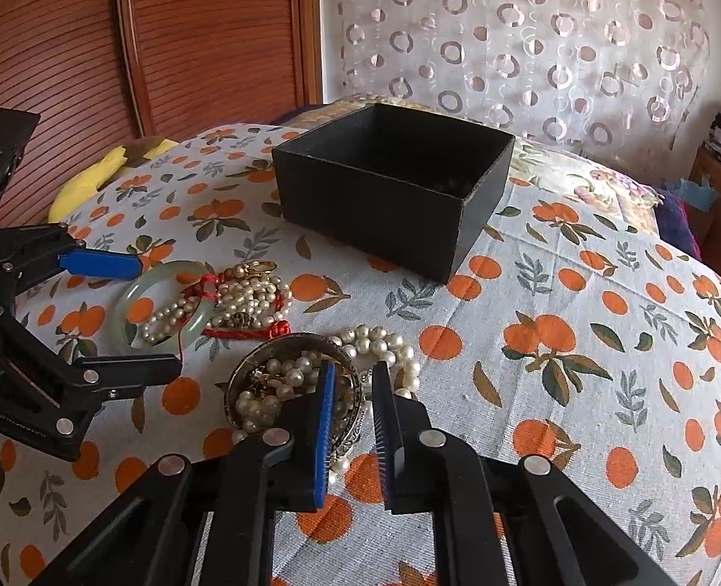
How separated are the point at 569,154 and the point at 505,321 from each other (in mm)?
1228

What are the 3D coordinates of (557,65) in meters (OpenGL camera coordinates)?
(1.091, 1.240, -1.317)

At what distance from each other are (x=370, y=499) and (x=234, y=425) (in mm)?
62

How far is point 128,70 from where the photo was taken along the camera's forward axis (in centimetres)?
56.3

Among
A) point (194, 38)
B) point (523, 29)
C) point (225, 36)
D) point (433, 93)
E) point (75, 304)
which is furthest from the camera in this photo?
point (433, 93)

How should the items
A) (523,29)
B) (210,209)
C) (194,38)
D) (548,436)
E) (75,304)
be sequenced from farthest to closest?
(523,29) → (194,38) → (210,209) → (75,304) → (548,436)

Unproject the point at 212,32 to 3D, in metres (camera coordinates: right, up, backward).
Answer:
(-0.443, 0.785, -0.725)

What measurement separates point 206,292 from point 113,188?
10.64 inches

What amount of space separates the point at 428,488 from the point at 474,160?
0.786 ft

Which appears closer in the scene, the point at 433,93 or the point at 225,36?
the point at 225,36

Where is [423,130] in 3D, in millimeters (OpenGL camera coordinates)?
(52, 133, -252)

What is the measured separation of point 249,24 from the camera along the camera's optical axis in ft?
2.701

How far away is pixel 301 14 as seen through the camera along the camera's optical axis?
969mm

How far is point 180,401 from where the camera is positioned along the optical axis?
138mm

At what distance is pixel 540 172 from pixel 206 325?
106.1 cm

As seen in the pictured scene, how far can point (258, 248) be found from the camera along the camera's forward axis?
21.5cm

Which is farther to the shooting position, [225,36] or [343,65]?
[343,65]

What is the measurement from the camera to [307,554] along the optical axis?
0.095m

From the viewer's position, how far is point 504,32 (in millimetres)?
1332

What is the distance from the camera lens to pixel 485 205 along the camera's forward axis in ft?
0.650

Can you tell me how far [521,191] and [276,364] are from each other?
0.250 meters

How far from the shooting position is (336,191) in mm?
188

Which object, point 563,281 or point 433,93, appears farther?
point 433,93
